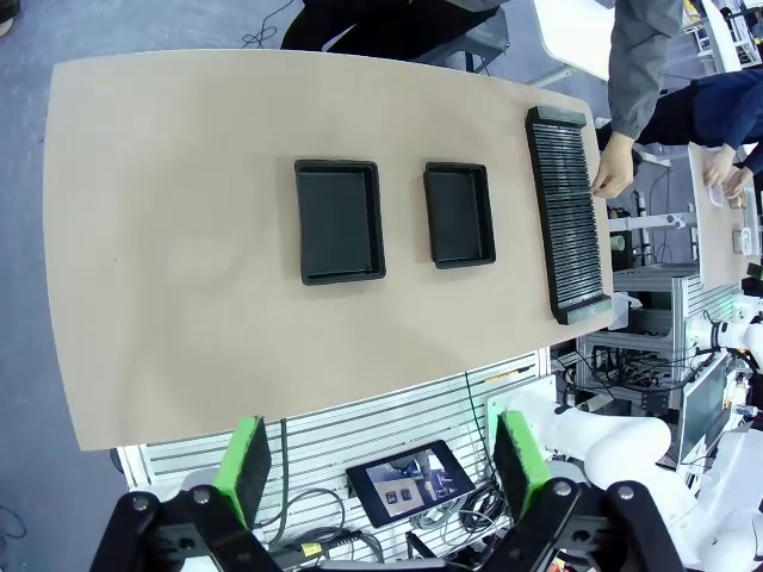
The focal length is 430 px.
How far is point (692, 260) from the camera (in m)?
3.059
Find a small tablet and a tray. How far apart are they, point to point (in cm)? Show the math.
Small tablet: pixel (401, 485), depth: about 83.3 cm
Tray: pixel (337, 191), depth: about 67.9 cm
Difference across the image: about 57.6 cm
Depth difference = 83.3 - 67.9 = 15.4 cm
Distance = sqrt(difference across the image^2 + depth difference^2) = sqrt(57.6^2 + 15.4^2) = 59.6 cm
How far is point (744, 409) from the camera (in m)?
1.944
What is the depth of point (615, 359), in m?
2.112
